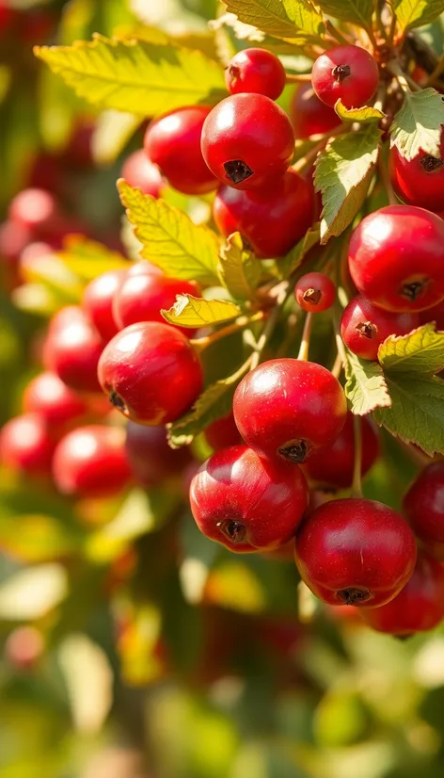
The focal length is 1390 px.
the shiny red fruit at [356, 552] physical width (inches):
0.6
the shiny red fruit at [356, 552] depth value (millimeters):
162
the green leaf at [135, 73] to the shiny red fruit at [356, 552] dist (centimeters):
7.6
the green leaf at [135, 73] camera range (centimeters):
19.5
